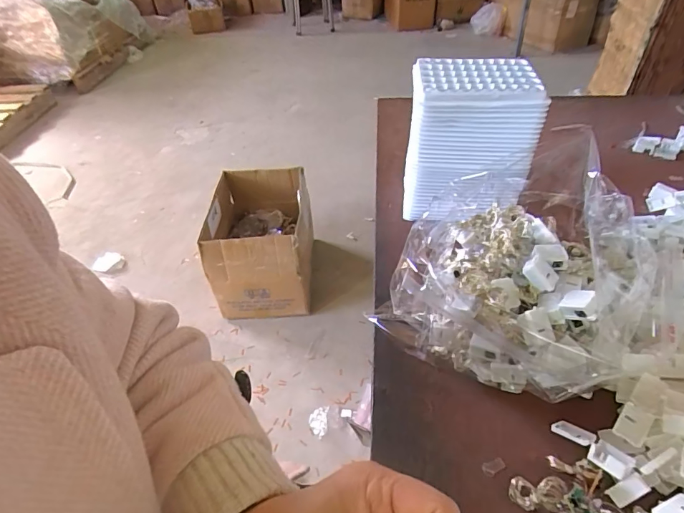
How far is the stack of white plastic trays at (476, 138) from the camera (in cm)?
49.7
